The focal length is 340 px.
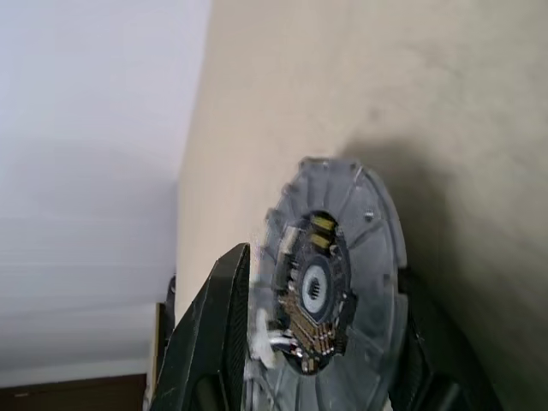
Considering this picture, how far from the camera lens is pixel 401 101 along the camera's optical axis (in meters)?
0.112

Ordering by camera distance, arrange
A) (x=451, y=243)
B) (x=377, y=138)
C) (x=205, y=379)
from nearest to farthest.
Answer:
1. (x=205, y=379)
2. (x=451, y=243)
3. (x=377, y=138)

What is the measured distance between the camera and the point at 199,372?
6.1cm

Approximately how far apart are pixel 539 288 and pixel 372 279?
0.113 ft

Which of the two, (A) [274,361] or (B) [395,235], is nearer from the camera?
(B) [395,235]

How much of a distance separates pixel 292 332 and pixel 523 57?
4.09 inches

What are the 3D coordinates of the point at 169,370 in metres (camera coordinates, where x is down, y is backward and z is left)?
(0.032, -0.065, 0.019)

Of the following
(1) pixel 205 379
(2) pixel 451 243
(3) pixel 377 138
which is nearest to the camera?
(1) pixel 205 379

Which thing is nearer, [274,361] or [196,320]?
[196,320]

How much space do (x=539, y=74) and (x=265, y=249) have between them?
10.6 centimetres

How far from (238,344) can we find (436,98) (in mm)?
87

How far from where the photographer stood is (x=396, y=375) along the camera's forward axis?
7.1 cm

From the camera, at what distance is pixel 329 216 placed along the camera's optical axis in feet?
0.350

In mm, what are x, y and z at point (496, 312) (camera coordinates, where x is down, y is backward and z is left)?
(25, -78, -53)

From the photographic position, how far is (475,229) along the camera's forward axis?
0.083m

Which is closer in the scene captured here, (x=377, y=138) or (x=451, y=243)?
(x=451, y=243)

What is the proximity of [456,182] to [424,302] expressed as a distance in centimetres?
3.6

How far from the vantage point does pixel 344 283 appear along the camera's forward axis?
0.307 ft

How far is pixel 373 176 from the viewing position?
0.277 feet

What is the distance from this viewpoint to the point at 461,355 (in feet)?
0.213

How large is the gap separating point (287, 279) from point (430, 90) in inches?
3.20

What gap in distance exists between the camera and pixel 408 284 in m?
0.077

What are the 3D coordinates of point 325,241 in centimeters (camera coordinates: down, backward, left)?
(1.1, -10.8, -1.8)
